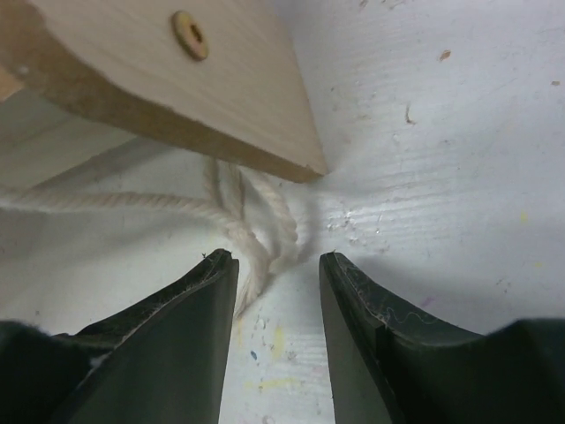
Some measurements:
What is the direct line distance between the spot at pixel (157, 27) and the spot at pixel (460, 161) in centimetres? 12.6
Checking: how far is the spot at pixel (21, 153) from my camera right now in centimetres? 11.2
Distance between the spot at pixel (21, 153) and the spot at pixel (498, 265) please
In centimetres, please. 17.0
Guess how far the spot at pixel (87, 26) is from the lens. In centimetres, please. 6.4
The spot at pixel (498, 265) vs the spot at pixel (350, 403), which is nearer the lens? spot at pixel (350, 403)
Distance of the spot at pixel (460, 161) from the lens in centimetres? 15.6
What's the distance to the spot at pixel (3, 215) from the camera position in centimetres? 27.3
